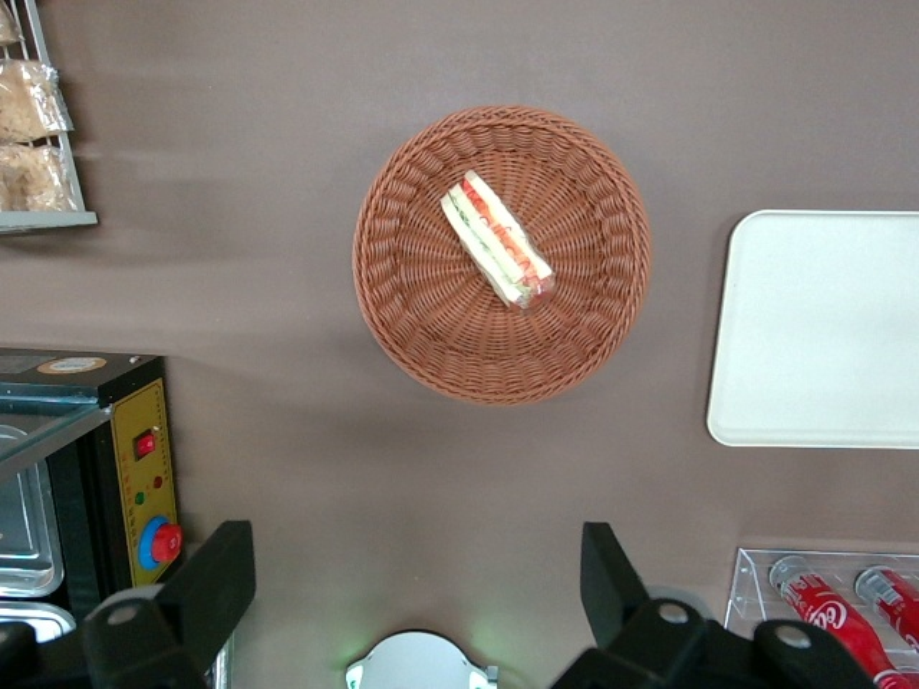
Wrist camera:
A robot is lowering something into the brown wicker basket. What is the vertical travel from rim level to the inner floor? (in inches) approx. 1.9 in
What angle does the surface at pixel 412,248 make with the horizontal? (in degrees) approx. 4°
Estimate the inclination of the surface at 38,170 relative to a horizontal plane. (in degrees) approx. 15°
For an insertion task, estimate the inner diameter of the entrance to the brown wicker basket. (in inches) approx. 10.7 in
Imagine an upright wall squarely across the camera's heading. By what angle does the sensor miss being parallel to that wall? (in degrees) approx. 76°
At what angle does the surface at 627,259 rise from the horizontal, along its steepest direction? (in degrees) approx. 59°
